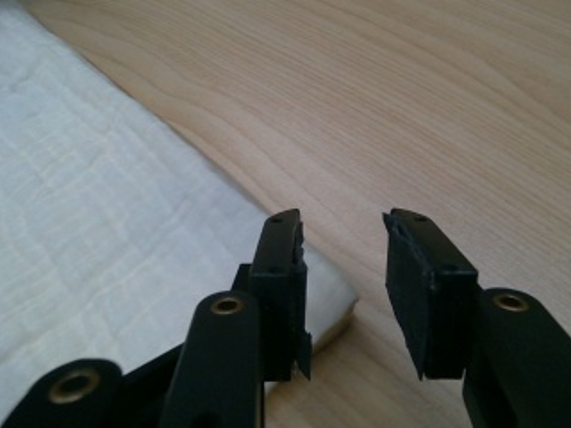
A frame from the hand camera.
Which of the two, the surface at (511, 229) or the surface at (239, 193), is further from the camera?
A) the surface at (511, 229) B) the surface at (239, 193)
-> B
How far back from the lens is the surface at (129, 166)?
A) 18.1 centimetres B) 9.2 centimetres
-> A
What's the distance to the surface at (486, 337) from the camera position?
A) 9.0 centimetres B) 6.2 centimetres
-> B
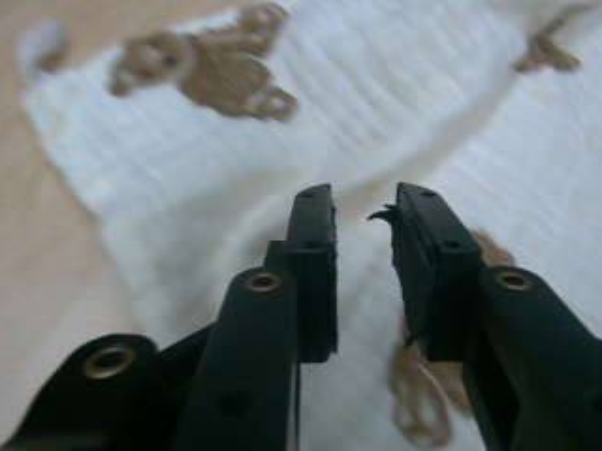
How far back from the lens is the surface at (198, 179)?
A) 24.5 centimetres B) 15.1 centimetres C) 39.8 centimetres D) 64.5 centimetres
-> B
What's the distance to the surface at (569, 213) from the camera position?
A) 10.4 centimetres B) 20.9 centimetres C) 14.8 centimetres
-> C
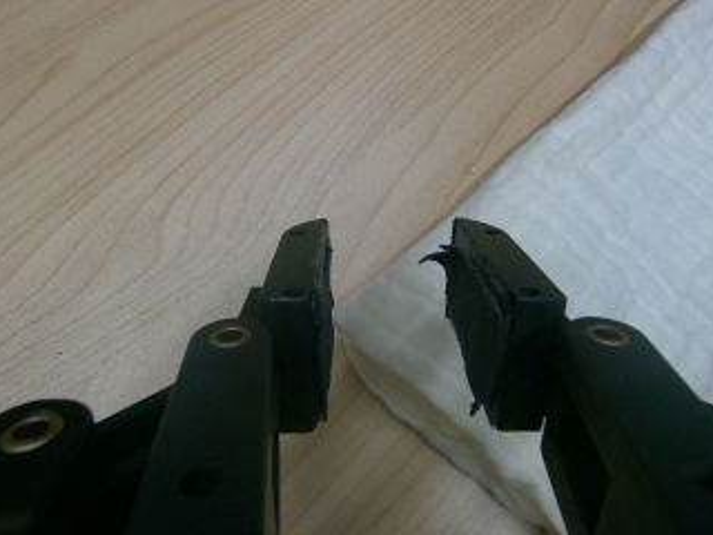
How far back from the lens is the surface at (433, 23)?
A) 42.8 centimetres B) 17.4 centimetres C) 27.3 centimetres
-> B
What's the distance to the surface at (709, 317) from the camera position?
A) 28.3 centimetres B) 13.7 centimetres
-> B
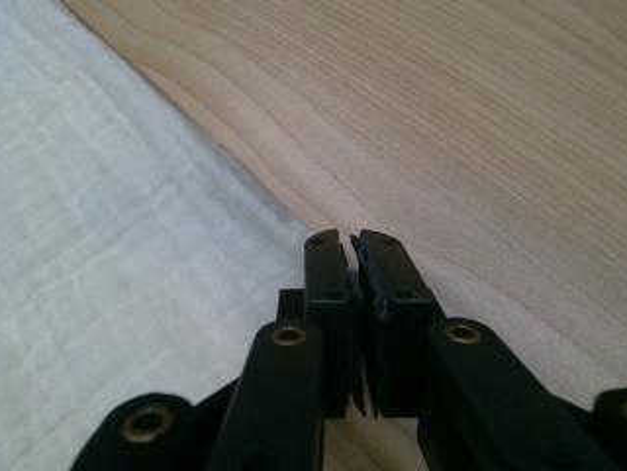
How far back from the lens is the surface at (136, 287)?
A) 3.3 centimetres B) 6.3 centimetres C) 12.1 centimetres D) 1.7 centimetres
-> C
What's the distance to the surface at (545, 348) from the camera position?
A) 21.0 centimetres B) 29.8 centimetres C) 10.5 centimetres D) 14.9 centimetres
-> C
